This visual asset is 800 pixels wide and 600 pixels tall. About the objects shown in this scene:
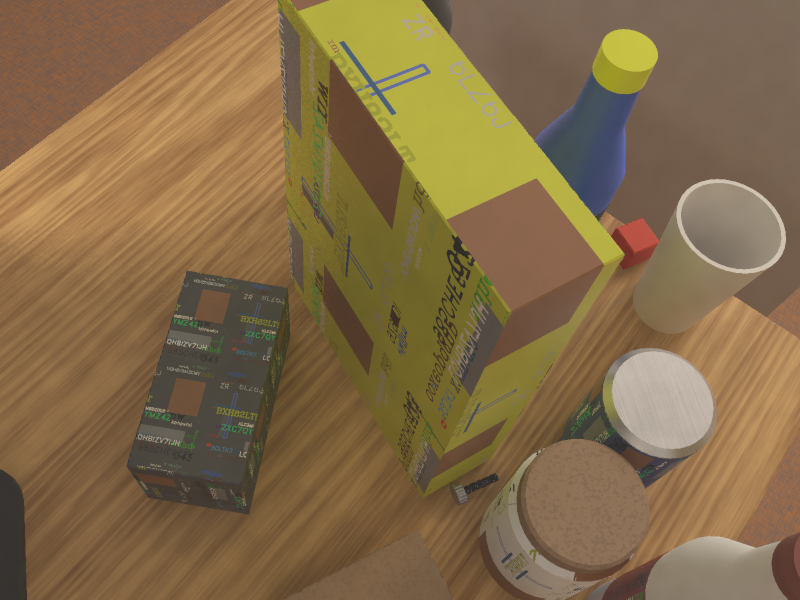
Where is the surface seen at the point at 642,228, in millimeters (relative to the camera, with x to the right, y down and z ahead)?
(187, -55, 630)

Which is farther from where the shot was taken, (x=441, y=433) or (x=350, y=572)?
(x=350, y=572)

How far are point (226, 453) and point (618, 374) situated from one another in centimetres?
22.8

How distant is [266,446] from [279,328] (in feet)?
0.286

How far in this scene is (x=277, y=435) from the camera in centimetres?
55.2

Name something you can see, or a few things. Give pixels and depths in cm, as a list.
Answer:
- box (426, 230): 33.8 cm
- jar (564, 521): 42.8 cm

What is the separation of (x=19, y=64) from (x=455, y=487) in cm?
154.9

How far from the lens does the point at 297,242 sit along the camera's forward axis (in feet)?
1.772

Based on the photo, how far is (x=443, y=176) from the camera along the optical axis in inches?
12.88

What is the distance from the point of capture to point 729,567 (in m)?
0.362

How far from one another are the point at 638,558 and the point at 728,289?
0.613 feet

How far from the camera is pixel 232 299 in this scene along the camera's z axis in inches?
20.28

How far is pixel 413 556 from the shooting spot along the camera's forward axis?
48.3 cm

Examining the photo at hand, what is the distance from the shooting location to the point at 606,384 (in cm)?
46.1

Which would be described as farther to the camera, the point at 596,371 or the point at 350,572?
the point at 596,371

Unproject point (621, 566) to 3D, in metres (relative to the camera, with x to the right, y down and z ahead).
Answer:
(0.119, 0.143, 0.439)

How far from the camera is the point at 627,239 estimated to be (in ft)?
2.046

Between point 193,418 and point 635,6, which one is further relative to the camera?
point 635,6
